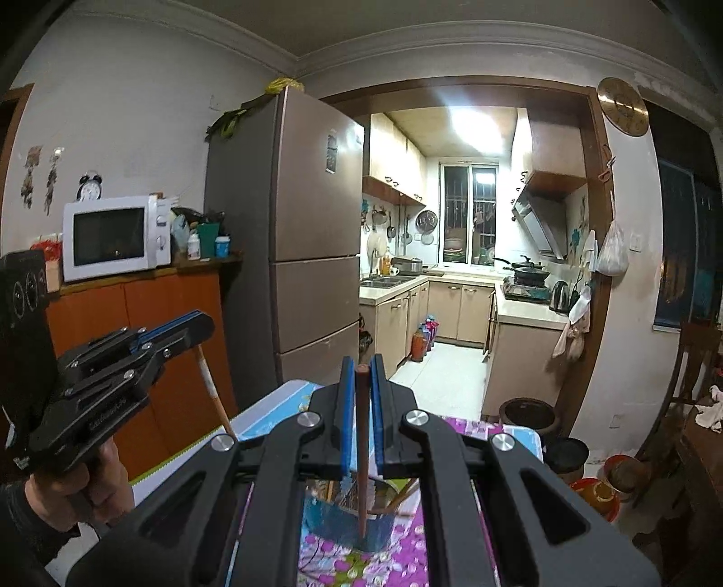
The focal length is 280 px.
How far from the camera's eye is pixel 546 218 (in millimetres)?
1732

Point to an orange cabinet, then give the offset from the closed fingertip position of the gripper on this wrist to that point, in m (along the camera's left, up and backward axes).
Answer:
[179,385], offset (0.698, -0.293, -0.718)

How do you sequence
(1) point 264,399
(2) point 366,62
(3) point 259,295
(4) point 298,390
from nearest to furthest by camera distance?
1. (1) point 264,399
2. (4) point 298,390
3. (3) point 259,295
4. (2) point 366,62

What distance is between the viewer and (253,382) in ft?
3.74

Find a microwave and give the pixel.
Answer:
(115, 237)

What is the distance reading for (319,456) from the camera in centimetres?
6.7

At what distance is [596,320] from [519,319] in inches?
19.18

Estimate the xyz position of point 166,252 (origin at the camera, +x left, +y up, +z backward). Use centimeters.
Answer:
(70.1, 16.6, -79.5)

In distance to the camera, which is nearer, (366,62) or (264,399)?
(264,399)

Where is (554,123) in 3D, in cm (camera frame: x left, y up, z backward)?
(-113.6, 104.5, -109.7)

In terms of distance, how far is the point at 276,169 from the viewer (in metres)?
0.87

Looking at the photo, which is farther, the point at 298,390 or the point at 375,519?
the point at 298,390

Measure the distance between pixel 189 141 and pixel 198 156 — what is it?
0.338 ft

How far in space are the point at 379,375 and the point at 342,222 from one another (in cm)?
119.3

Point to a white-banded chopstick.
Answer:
(213, 389)

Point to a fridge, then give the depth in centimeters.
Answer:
(307, 253), 106.5 centimeters

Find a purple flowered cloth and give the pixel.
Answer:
(407, 556)

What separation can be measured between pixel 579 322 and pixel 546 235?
93.2 centimetres

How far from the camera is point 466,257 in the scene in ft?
11.18

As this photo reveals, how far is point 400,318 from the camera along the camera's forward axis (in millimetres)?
2319

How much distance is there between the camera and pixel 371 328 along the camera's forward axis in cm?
191.4

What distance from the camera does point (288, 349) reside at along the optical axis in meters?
1.04
